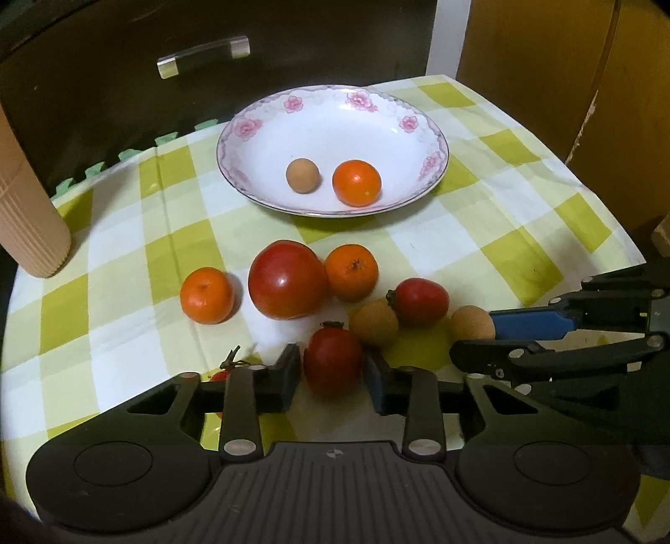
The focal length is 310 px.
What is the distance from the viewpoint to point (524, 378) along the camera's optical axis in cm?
10.8

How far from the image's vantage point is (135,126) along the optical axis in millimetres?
252

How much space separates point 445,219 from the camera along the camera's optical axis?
0.224m

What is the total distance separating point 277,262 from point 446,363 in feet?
0.363

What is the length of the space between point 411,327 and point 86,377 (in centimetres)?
21.1

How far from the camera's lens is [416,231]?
0.715ft

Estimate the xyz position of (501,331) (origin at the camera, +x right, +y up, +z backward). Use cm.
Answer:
(10.0, -2.9, -16.6)

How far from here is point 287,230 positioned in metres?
0.215

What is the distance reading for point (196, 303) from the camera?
0.160 metres

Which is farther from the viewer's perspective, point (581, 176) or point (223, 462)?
point (581, 176)

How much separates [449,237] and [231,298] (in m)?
0.155

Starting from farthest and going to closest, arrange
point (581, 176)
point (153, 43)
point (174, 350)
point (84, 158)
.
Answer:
point (581, 176)
point (84, 158)
point (153, 43)
point (174, 350)

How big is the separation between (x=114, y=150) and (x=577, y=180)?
0.517 meters

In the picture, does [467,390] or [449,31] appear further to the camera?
[449,31]

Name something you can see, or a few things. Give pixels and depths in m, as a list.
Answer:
- big red tomato (287, 279): 0.156 m

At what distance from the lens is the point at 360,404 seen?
0.513 feet

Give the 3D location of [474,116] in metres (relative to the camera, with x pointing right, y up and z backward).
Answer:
(0.166, 0.197, -0.304)

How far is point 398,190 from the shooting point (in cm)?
22.4
